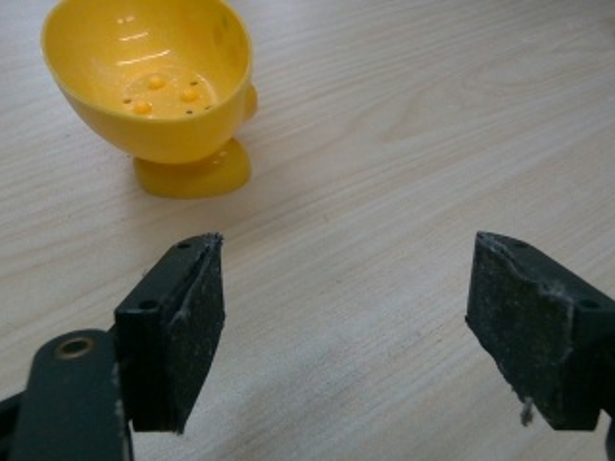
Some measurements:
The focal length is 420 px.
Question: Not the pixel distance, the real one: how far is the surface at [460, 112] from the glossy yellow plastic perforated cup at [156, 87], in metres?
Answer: 0.16 metres

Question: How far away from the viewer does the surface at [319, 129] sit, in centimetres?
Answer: 22 centimetres

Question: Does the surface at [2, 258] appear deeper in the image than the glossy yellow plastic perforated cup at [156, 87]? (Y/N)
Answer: N

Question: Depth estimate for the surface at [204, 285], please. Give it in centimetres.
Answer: 8 centimetres

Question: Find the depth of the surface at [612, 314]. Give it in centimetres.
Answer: 6 centimetres

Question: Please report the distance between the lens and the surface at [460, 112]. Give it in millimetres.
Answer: 235 millimetres

